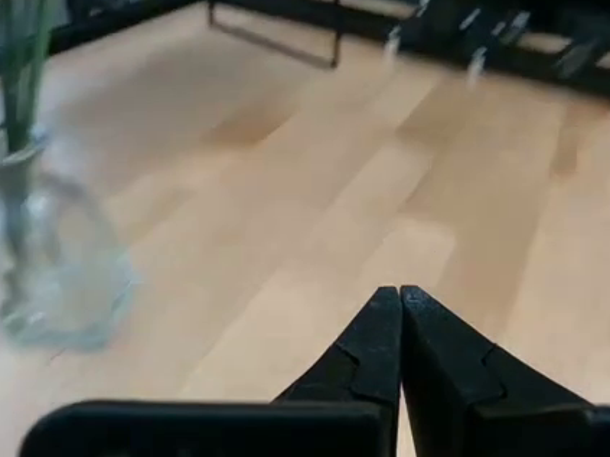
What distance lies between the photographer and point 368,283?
0.971 ft

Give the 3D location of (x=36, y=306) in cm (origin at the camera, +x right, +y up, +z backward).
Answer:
(-14.8, -4.3, -26.9)

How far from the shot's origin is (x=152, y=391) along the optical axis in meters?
0.240

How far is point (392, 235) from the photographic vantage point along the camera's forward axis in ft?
1.081

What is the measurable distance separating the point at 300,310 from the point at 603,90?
451mm

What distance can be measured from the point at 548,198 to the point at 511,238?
69 millimetres

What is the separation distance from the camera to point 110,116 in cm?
44.4

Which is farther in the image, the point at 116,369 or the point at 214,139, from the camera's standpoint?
the point at 214,139

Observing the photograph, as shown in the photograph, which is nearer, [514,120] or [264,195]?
[264,195]

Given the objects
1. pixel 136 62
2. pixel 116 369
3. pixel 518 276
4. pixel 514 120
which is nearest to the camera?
pixel 116 369

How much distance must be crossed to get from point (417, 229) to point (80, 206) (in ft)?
0.798

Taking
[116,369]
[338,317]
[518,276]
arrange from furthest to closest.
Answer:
[518,276] → [338,317] → [116,369]

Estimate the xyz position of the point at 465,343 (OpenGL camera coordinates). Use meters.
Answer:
(0.026, -0.018, -0.073)

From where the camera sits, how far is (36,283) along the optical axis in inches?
9.63

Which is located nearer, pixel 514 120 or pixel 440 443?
pixel 440 443

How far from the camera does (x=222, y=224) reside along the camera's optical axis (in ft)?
1.100

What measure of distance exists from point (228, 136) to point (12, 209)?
0.226m

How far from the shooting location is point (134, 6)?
2.052 ft

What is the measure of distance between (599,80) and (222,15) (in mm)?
490

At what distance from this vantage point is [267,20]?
648 mm

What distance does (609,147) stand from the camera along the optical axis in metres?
0.428

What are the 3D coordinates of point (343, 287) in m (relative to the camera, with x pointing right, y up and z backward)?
(0.025, -0.037, -0.293)

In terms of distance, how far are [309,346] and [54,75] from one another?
0.419m
